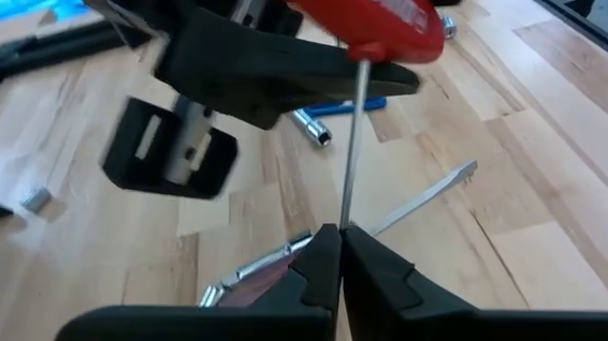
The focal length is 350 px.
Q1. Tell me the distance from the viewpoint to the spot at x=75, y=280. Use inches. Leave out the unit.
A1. 11

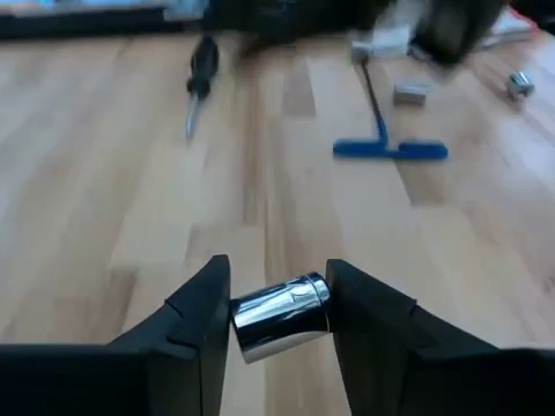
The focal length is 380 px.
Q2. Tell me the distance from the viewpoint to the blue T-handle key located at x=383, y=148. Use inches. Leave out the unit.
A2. 11

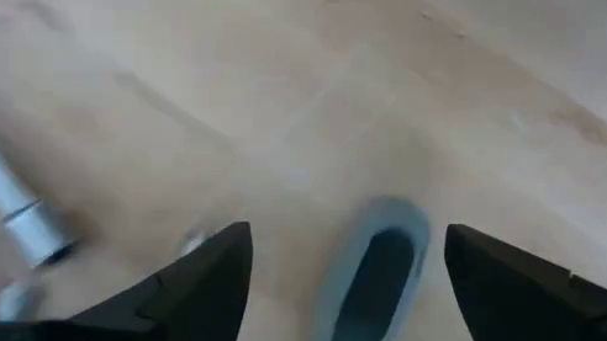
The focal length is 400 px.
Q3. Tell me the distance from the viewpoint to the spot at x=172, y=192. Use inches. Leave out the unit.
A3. 6

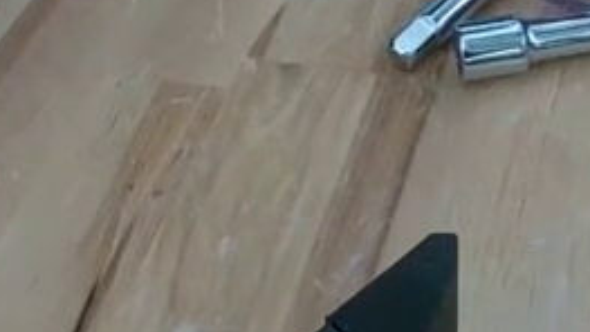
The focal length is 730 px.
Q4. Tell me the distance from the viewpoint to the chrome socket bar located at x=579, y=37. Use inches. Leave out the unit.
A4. 8

